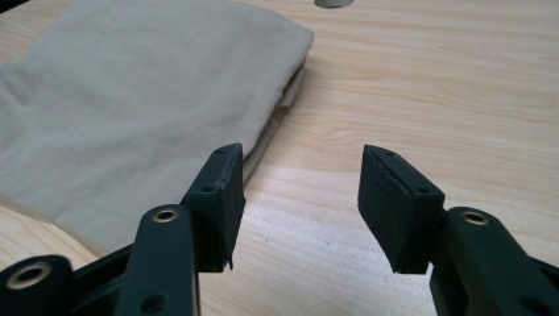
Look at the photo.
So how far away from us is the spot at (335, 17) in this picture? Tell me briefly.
The depth of the spot at (335, 17) is 32.7 cm.
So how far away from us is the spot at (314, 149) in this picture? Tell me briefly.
The depth of the spot at (314, 149) is 20.0 cm.
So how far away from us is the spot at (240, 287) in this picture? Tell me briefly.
The depth of the spot at (240, 287) is 14.5 cm.
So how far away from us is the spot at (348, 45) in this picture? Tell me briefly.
The depth of the spot at (348, 45) is 28.4 cm.
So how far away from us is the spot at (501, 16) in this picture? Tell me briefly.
The depth of the spot at (501, 16) is 28.6 cm.
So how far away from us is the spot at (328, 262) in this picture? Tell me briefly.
The depth of the spot at (328, 262) is 14.8 cm.
